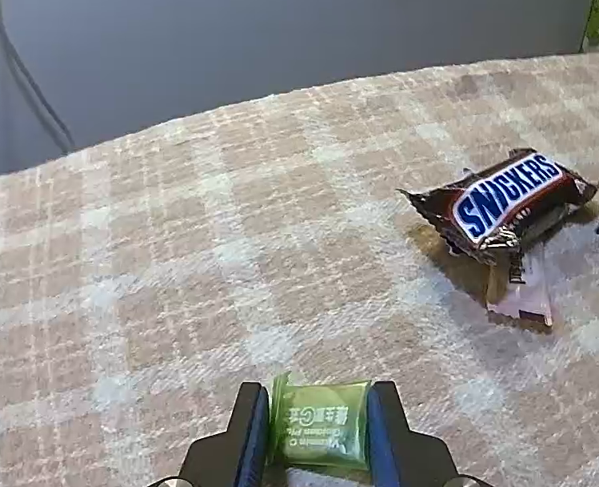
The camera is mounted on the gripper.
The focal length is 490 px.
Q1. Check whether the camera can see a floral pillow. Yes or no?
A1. no

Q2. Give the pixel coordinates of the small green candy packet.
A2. <321, 432>

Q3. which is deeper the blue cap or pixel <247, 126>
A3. not in frame

